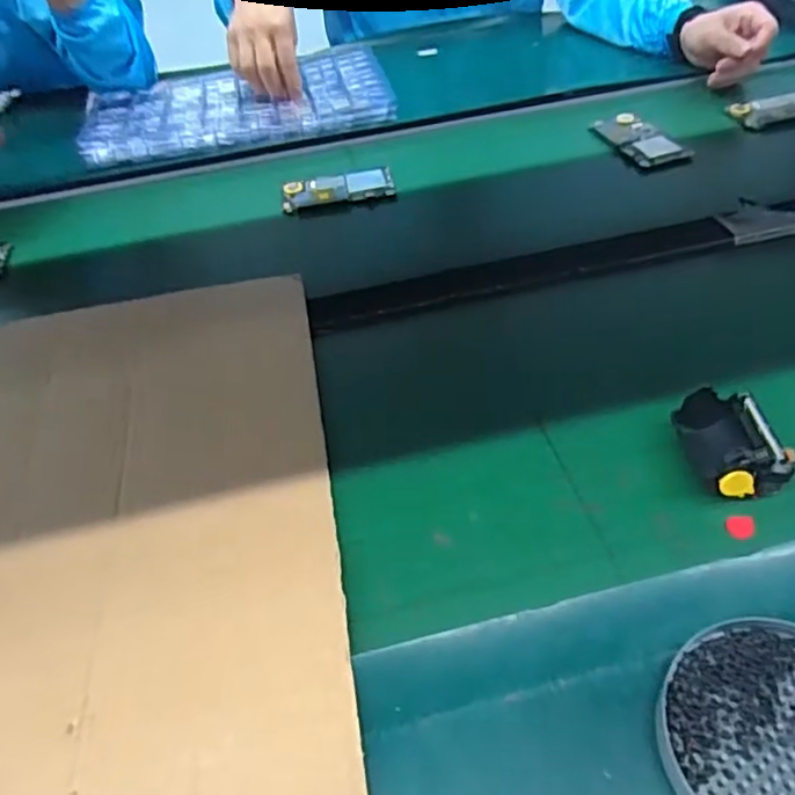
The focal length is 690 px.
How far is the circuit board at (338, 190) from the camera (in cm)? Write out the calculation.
Opposite edges: (282, 201), (394, 182)
Physical size ≈ 12.6 cm
Apparent size = √((394 - 282)² + (201 - 182)²) = 114 px
Distance from the camera = focal length · physical size / apparent size = 690 · 12.6 / 114 = 76.3 cm
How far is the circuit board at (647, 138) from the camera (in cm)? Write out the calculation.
Opposite edges: (589, 128), (693, 154)
Physical size ≈ 12.4 cm
Apparent size = √((693 - 589)² + (154 - 128)²) = 107 px
Distance from the camera = focal length · physical size / apparent size = 690 · 12.4 / 107 = 80.0 cm
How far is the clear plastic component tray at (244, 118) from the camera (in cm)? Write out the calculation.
Opposite edges: (75, 140), (390, 84)
Physical size ≈ 42.2 cm
Apparent size = √((390 - 75)² + (140 - 84)²) = 320 px
Distance from the camera = focal length · physical size / apparent size = 690 · 42.2 / 320 = 91.0 cm
